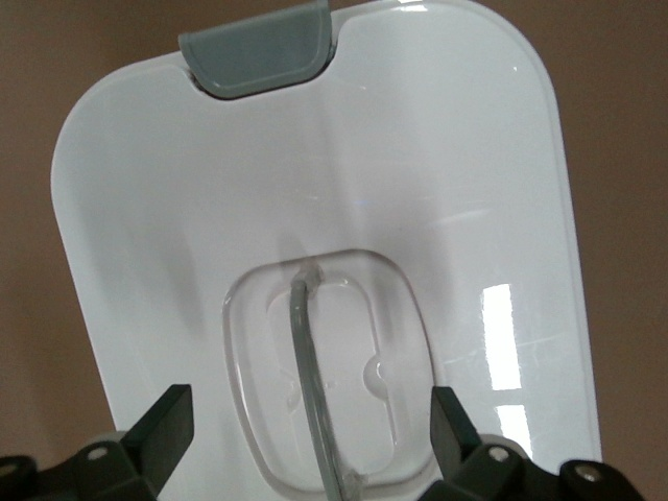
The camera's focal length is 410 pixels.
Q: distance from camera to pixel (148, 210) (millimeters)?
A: From where the picture was taken, pixel (148, 210) is about 186 millimetres away.
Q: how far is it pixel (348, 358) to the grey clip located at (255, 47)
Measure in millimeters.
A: From pixel (348, 358) to the grey clip located at (255, 47) it is 141 millimetres.
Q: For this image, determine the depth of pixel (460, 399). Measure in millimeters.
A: From where the picture was taken, pixel (460, 399) is about 186 millimetres away.
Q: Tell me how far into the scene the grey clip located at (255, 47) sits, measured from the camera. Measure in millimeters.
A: From where the picture was taken, the grey clip located at (255, 47) is about 166 millimetres away.
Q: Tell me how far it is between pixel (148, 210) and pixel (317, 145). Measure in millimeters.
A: A string stretched from pixel (148, 210) to pixel (317, 145) would measure 84 millimetres.
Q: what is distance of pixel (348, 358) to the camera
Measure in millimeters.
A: The camera sees pixel (348, 358) at a depth of 189 millimetres.
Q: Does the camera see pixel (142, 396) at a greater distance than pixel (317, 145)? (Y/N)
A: Y
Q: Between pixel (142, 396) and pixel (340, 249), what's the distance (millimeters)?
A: The vector from pixel (142, 396) to pixel (340, 249) has a length of 126 millimetres.
